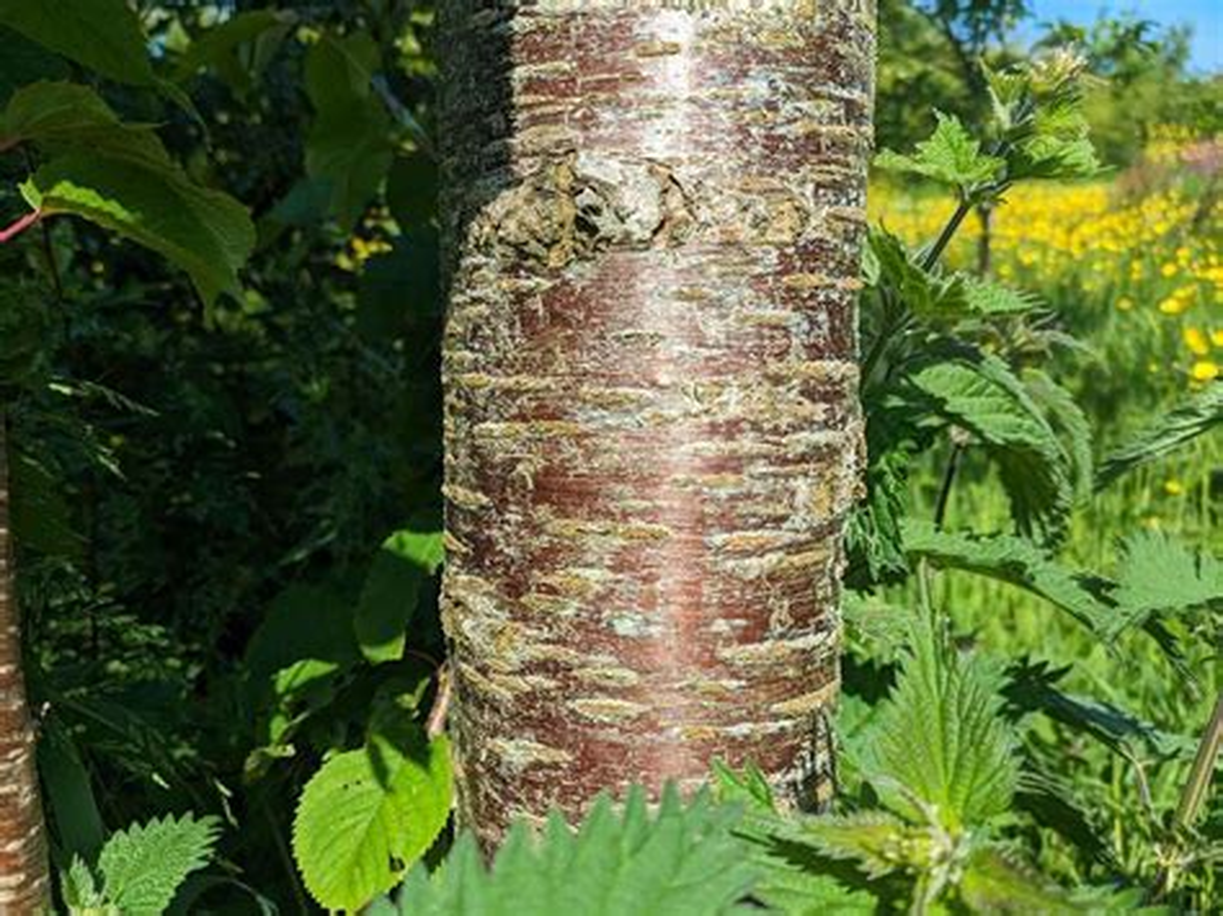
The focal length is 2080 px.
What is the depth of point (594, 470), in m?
0.840
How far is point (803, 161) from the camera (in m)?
0.840
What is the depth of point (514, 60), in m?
0.846
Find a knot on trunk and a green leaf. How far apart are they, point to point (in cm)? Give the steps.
Knot on trunk: at (584, 212), depth ≈ 83.0 cm
Green leaf: at (150, 212), depth ≈ 78.8 cm
Gap in the image plane ≈ 16.4 cm
Depth gap = 83.0 - 78.8 = 4.2 cm
Total distance = sqrt(gap in the image plane^2 + depth gap^2) = sqrt(16.4^2 + 4.2^2) = 16.9 cm
